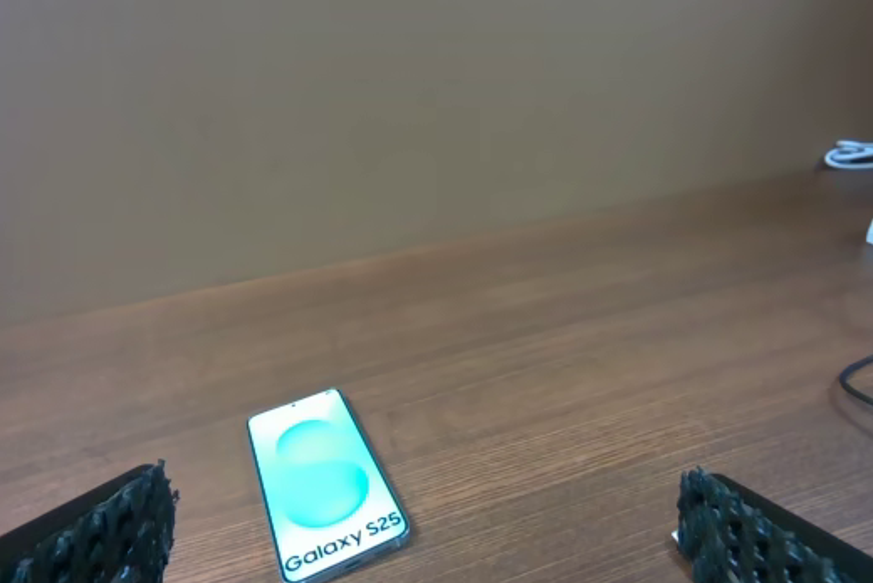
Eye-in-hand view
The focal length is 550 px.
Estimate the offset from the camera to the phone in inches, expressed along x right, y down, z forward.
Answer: -2.6, 4.3, 12.6
